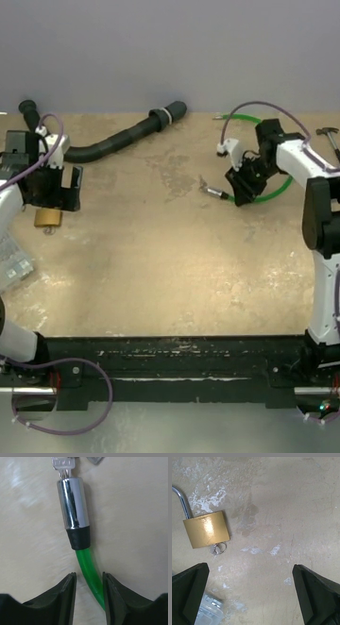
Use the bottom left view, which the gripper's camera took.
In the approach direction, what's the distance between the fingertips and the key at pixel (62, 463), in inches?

Approx. 2.1 inches.

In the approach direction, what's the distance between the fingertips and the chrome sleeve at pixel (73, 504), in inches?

Approx. 1.0 inches.

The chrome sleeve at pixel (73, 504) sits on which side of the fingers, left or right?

Left.

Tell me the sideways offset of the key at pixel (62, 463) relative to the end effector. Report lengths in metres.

0.021 metres to the left, approximately.

